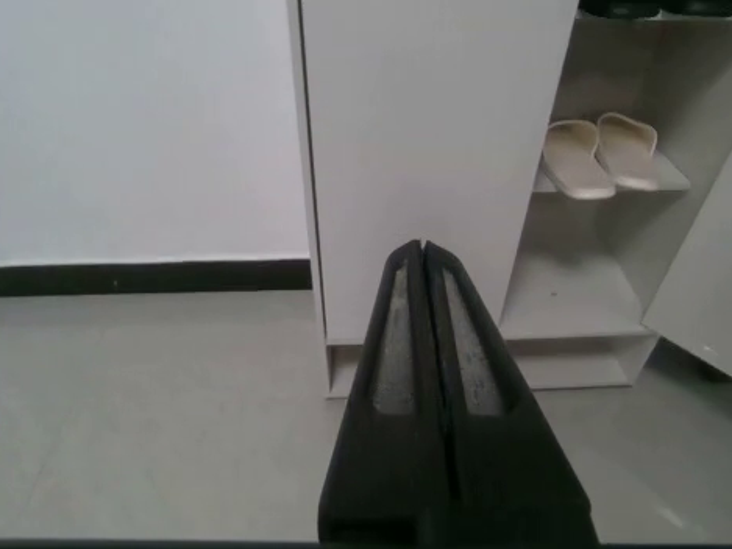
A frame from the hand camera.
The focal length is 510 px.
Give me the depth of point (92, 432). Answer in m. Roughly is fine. It's roughly 0.80 meters from the lens.
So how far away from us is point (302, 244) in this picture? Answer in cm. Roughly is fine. Its depth is about 94 centimeters.
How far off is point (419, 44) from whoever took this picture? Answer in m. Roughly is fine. Looks like 0.46 meters.
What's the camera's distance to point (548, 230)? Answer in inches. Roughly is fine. Looks like 36 inches.
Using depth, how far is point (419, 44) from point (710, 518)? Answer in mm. About 741 millimeters apart.
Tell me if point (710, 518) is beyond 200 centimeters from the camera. no
